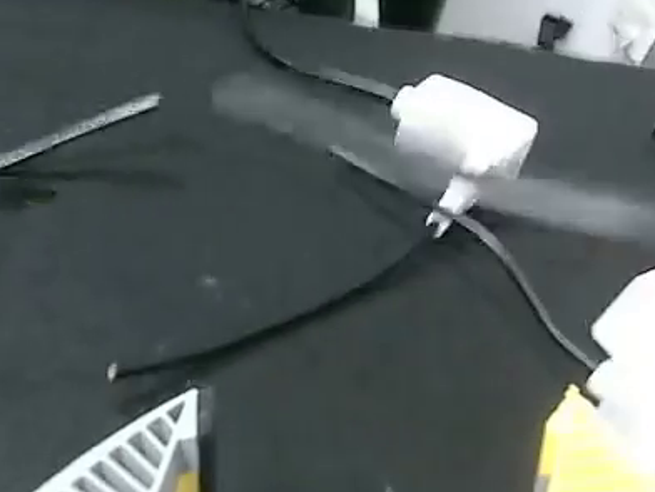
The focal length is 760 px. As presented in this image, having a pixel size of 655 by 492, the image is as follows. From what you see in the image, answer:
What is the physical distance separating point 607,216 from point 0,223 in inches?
9.00

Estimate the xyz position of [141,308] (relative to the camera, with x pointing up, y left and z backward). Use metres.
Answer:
(-0.019, 0.057, -0.230)

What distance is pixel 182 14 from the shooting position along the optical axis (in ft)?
1.205

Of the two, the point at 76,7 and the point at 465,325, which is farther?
the point at 76,7

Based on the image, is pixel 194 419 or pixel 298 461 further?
pixel 298 461

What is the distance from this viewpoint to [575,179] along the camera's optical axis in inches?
12.94

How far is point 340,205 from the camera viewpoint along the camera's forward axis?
28.5 cm

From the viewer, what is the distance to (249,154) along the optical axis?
0.974 ft

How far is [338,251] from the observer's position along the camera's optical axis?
0.267 metres

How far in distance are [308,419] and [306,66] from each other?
0.187m

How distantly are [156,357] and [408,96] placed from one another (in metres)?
0.153

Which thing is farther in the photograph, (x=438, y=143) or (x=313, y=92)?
(x=313, y=92)

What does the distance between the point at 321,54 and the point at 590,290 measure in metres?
0.166

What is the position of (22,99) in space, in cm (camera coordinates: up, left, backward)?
(5.8, 12.1, -29.4)

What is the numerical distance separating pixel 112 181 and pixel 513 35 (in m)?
1.610

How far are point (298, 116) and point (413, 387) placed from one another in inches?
5.47

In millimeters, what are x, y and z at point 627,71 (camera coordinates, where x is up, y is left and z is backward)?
(88, -151, -409)

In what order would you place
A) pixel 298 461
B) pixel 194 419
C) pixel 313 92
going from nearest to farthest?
1. pixel 194 419
2. pixel 298 461
3. pixel 313 92

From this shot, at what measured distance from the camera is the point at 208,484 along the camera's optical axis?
11.7 cm

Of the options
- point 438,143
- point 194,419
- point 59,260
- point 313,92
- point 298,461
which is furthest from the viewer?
point 313,92

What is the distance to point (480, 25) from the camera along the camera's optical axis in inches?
68.90

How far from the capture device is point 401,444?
21.4 cm

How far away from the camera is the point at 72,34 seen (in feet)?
1.102
